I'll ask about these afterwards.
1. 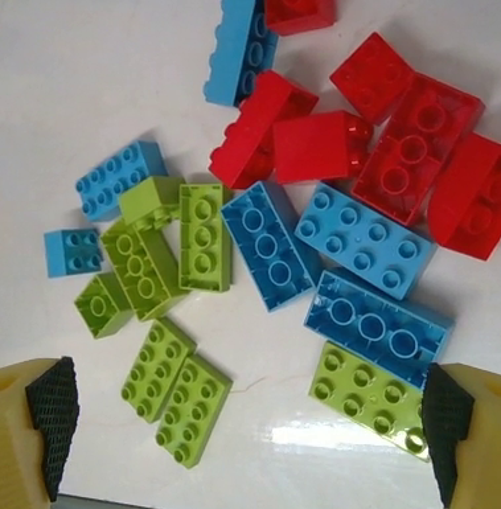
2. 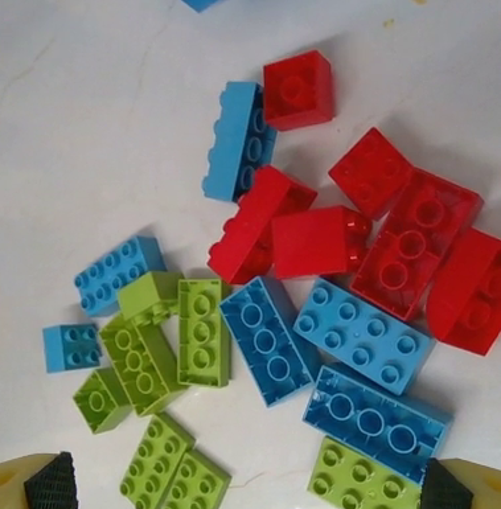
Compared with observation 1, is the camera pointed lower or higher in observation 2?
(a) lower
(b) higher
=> b
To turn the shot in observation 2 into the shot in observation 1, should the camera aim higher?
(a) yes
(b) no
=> b
